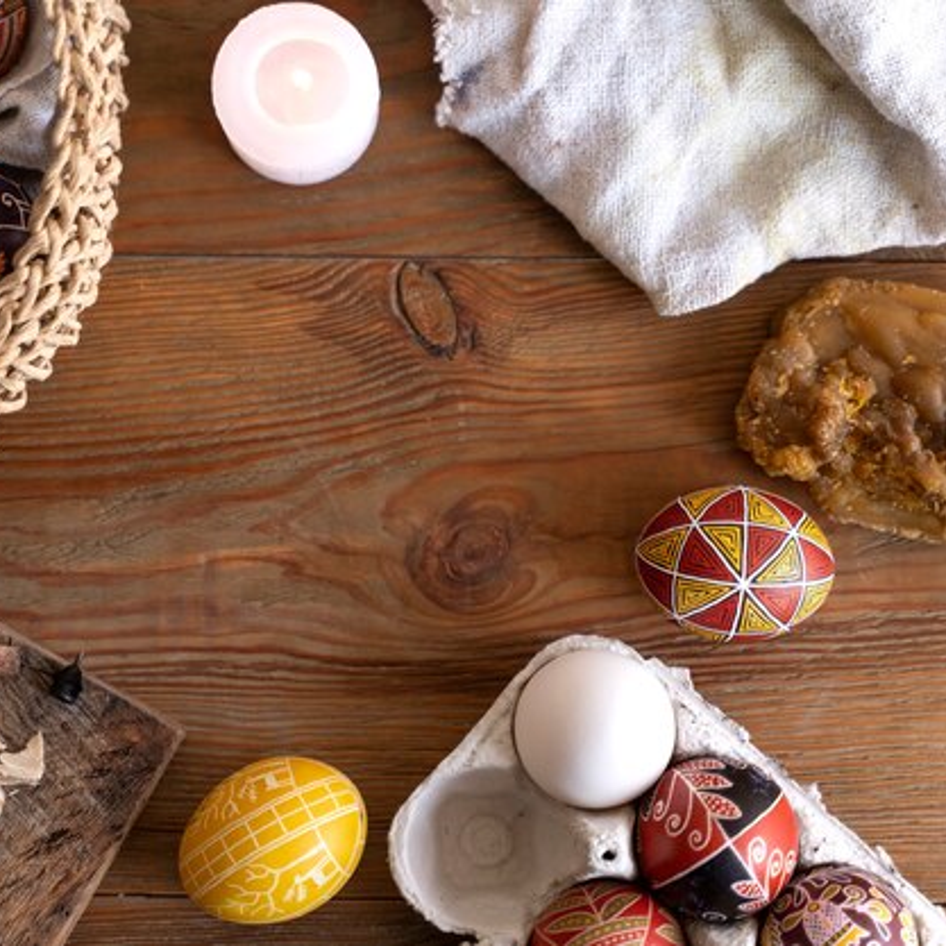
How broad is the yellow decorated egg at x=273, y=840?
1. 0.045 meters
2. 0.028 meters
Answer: 1
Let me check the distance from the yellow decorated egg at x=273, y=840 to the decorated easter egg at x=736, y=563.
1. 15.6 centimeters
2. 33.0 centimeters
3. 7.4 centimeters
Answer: 1
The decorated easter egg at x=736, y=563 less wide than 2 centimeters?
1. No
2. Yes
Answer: 1
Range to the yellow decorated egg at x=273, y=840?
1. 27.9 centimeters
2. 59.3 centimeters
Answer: 2
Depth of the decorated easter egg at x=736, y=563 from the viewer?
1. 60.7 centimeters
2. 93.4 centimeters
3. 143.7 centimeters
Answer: 1
